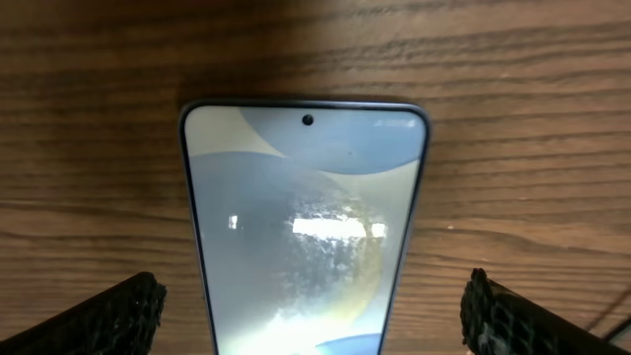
[request] Along the viewing direction, how far away is the phone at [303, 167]?
[reply] The phone sits 101 millimeters from the camera.
[request] to point at the phone how must the gripper move in left right and up down
[reply] Lining the jaws up with the phone requires a translation of 3 millimeters to the left and 31 millimeters up.
